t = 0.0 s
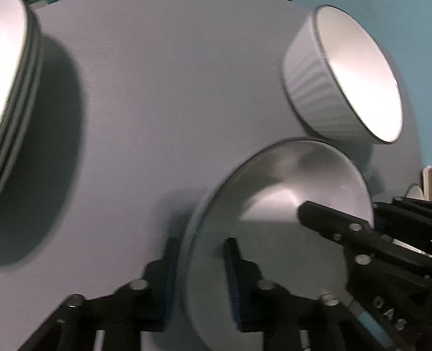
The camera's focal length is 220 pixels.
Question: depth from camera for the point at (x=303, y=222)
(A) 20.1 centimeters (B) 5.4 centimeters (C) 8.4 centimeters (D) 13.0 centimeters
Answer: D

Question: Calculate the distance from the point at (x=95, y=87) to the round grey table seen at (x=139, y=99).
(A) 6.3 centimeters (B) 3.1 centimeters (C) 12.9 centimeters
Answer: B

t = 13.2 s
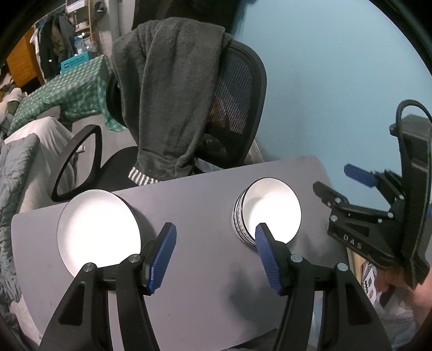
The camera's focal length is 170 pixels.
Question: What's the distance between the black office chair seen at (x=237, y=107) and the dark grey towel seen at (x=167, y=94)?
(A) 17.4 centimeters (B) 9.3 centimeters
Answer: A

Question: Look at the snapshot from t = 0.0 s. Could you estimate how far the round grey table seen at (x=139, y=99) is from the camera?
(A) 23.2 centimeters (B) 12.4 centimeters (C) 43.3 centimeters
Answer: B

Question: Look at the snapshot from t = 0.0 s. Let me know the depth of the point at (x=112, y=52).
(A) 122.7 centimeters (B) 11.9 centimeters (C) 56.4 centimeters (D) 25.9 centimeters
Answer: B

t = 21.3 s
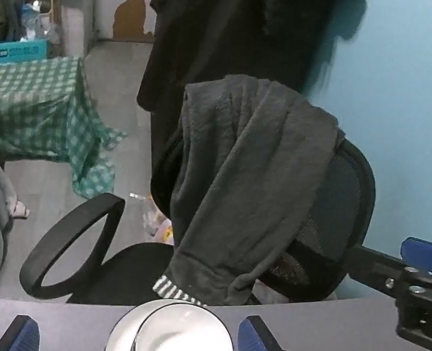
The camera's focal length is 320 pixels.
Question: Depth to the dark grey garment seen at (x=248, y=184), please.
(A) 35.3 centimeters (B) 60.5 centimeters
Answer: B

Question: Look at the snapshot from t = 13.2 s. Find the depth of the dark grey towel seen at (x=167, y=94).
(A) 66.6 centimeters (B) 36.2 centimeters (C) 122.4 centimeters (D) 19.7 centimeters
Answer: B

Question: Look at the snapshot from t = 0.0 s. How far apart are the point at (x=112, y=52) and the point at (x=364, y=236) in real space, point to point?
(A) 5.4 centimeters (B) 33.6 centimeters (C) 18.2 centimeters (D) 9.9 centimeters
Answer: C

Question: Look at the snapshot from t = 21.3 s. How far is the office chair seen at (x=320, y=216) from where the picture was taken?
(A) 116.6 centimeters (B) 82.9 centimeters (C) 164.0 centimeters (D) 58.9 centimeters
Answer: D

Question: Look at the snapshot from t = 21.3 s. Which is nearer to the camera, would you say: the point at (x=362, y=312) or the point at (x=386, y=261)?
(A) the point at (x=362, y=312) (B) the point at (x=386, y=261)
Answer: B

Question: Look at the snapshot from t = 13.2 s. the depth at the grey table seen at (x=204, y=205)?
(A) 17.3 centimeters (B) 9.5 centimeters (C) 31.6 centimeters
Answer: C

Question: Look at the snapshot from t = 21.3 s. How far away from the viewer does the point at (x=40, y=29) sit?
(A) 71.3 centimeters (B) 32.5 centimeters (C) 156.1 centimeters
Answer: C

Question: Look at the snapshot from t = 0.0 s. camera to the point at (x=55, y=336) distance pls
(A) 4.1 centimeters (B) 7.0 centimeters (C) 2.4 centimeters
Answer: A

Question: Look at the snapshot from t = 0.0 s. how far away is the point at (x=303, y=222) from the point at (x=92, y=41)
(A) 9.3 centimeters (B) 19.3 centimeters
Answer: B

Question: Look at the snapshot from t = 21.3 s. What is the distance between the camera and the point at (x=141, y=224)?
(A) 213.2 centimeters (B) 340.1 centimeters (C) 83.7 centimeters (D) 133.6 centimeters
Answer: D

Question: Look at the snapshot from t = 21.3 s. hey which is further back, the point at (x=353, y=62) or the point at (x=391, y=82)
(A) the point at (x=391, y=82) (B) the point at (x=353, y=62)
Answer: B

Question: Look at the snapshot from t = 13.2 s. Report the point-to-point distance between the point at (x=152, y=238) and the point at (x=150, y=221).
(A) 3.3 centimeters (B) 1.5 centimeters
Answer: A

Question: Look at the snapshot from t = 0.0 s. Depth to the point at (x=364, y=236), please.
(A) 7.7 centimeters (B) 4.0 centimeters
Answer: A

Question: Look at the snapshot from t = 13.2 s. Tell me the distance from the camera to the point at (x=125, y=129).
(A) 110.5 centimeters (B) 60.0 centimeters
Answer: A

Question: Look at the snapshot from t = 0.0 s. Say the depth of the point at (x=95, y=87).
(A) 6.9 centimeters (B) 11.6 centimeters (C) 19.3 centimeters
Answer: B

